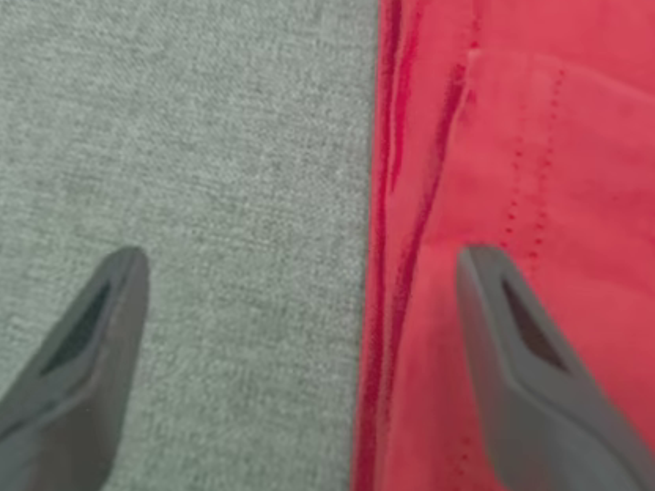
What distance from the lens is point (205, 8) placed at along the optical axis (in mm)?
150

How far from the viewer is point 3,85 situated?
0.136m

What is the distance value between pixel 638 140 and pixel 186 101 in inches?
3.18

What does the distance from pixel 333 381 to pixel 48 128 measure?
0.219 ft

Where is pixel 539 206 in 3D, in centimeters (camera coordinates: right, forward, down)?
(3.6, 13.2, -0.7)

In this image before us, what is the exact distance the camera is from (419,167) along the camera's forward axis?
135 millimetres

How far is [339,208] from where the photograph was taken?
0.133 metres

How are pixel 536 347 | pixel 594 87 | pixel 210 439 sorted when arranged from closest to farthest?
pixel 536 347 → pixel 210 439 → pixel 594 87

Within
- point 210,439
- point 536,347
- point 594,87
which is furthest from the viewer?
point 594,87

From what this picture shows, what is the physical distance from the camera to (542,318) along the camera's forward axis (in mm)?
96

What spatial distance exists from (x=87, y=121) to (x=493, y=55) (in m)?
0.075

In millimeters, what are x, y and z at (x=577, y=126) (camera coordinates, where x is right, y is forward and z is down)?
(44, 137, -21)

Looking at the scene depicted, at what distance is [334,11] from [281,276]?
0.194 ft

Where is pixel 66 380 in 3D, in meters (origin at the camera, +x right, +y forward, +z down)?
(-0.028, 0.082, 0.015)

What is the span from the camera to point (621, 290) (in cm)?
12.9

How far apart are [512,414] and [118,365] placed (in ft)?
0.151

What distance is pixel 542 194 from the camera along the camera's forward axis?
0.435ft

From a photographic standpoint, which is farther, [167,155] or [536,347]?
[167,155]

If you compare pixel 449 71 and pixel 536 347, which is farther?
pixel 449 71

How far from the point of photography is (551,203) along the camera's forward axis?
0.133 metres

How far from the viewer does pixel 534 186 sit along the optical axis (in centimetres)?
13.3

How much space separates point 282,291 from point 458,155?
0.128ft
